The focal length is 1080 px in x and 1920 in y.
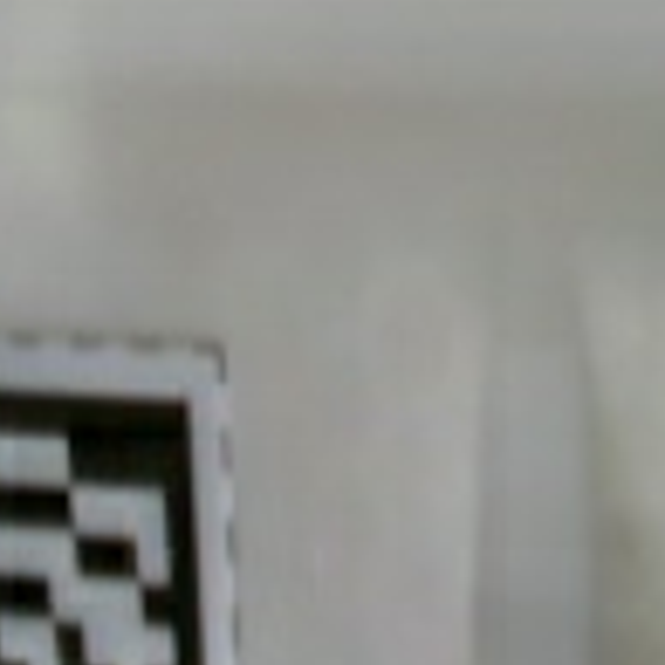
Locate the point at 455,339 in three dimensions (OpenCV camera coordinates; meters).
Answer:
(0.009, 0.000, 0.080)

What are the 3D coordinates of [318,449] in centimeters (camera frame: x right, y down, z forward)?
(-0.1, 0.5, 8.5)

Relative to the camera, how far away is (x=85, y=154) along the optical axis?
3.20 inches

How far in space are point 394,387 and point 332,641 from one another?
0.015 m

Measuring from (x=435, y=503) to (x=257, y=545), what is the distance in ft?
0.048

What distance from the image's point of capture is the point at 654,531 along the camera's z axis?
8.2cm

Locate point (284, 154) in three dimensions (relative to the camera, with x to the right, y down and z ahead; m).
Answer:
(-0.003, -0.007, 0.079)

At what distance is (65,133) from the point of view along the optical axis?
0.267 feet

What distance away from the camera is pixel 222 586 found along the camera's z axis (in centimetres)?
9.0

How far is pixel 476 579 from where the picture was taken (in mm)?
84

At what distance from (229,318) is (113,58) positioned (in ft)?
0.045

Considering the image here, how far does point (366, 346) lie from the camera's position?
0.082 metres

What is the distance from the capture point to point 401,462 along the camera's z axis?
8.4 cm

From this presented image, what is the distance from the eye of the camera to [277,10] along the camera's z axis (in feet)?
0.249

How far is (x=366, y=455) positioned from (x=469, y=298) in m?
0.011

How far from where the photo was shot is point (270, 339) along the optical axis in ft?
0.272

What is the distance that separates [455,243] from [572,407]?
0.036 feet

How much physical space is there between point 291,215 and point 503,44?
0.057 feet
